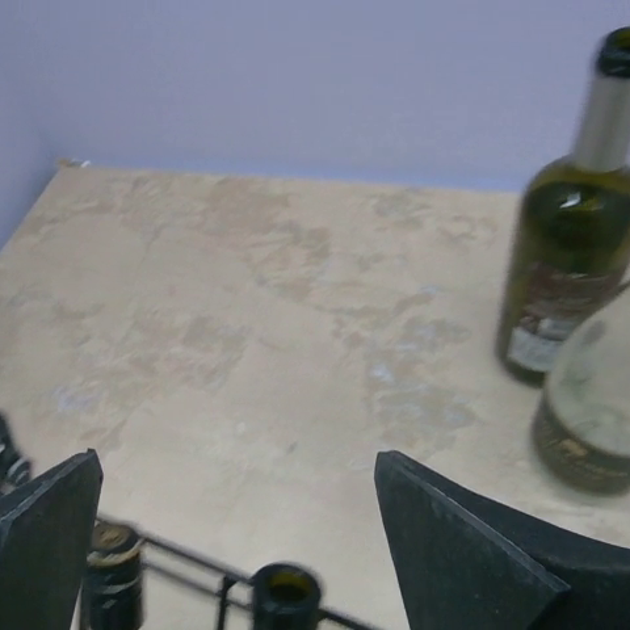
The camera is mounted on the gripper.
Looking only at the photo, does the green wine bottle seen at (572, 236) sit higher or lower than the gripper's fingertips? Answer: In the photo, the green wine bottle seen at (572, 236) appears higher than the gripper's fingertips.
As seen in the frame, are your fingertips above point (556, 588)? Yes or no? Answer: Yes.
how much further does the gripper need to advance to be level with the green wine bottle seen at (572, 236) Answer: 199 mm in the pointing direction.
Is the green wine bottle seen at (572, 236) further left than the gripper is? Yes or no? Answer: No
